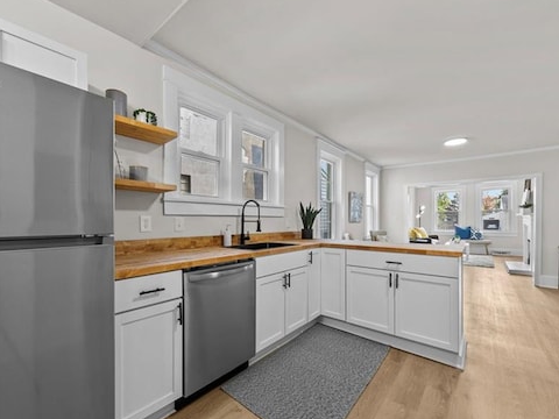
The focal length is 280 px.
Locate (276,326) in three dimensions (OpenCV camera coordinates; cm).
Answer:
(-3, 99, 231)

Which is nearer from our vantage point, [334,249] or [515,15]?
[515,15]

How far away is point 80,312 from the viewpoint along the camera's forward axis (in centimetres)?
99

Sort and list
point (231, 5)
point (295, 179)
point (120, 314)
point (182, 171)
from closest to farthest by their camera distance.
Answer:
point (120, 314) → point (231, 5) → point (182, 171) → point (295, 179)

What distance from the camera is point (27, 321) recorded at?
2.80 feet

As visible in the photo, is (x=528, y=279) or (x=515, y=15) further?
(x=528, y=279)

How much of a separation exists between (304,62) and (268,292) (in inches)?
75.6

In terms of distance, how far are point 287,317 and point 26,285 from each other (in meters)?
1.94

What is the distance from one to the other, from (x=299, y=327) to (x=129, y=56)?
261 cm

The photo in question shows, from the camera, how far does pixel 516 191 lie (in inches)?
352

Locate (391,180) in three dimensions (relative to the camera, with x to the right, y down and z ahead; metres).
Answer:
(2.76, -0.69, 7.20)

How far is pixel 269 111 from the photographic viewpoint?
3307 mm

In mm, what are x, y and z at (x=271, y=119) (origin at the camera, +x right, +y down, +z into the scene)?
(-99, -1034, 3317)

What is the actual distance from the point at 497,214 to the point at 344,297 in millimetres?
8879

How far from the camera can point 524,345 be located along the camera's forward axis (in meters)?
2.62

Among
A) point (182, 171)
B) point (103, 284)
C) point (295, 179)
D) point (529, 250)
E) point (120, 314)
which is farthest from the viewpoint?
point (529, 250)

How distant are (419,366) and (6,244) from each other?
2653 mm

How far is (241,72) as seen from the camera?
2.55 m

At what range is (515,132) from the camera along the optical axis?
4.43 m

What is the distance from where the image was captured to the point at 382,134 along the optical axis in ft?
14.9

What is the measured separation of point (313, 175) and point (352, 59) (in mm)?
1889

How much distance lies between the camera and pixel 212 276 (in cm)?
173

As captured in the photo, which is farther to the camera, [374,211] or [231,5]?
[374,211]
